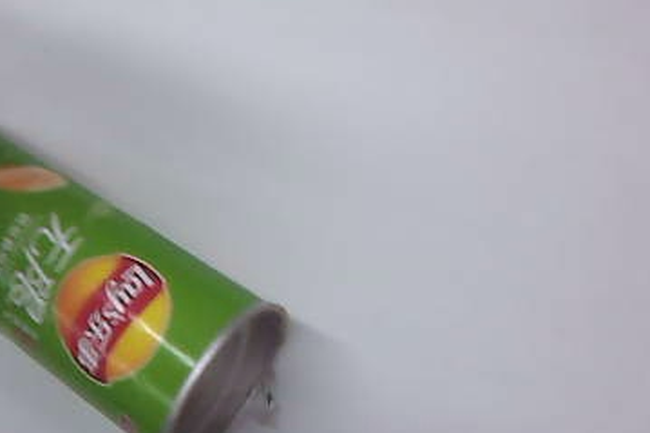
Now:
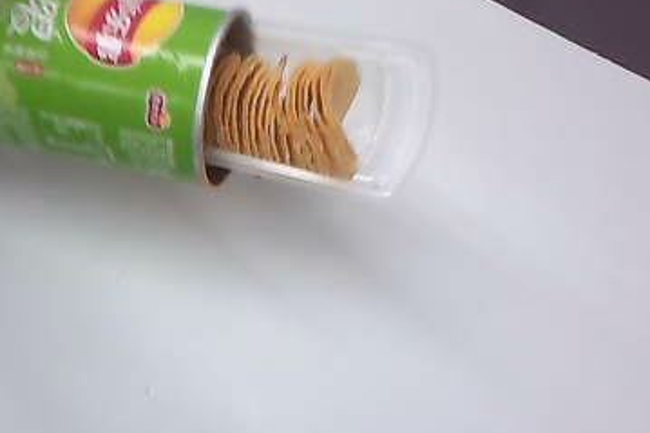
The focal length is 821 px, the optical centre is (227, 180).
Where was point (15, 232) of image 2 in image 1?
out of view
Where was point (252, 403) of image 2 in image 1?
hidden
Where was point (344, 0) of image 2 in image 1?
out of view
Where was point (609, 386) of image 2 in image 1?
[442, 123]
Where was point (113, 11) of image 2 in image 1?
moved
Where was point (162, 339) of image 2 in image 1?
hidden
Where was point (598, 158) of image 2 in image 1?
out of view
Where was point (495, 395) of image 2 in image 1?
[345, 171]
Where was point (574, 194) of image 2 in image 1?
out of view
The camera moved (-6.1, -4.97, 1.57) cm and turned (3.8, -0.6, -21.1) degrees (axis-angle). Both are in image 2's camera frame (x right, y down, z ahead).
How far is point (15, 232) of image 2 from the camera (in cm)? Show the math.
Same point in image 1: out of view, so can't triangulate
Estimated depth ≈ 40.1 cm
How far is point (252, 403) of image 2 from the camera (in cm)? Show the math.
Same point in image 1: hidden, so can't triangulate
Estimated depth ≈ 34.7 cm
